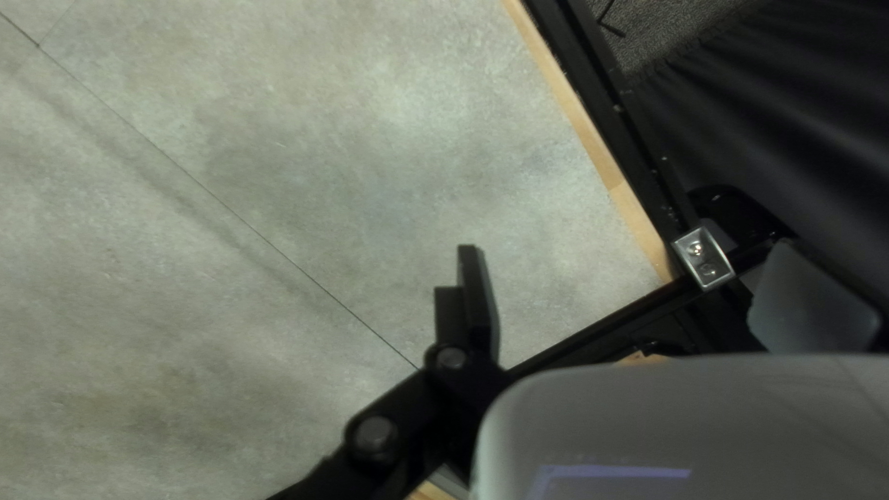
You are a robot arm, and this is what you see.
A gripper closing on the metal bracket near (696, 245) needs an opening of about 2.0 cm.
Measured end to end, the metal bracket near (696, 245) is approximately 3.4 cm.
